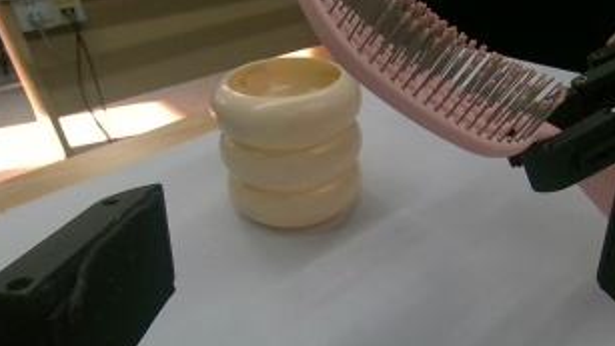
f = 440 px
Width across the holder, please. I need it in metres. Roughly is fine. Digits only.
0.10
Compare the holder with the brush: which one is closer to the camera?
brush
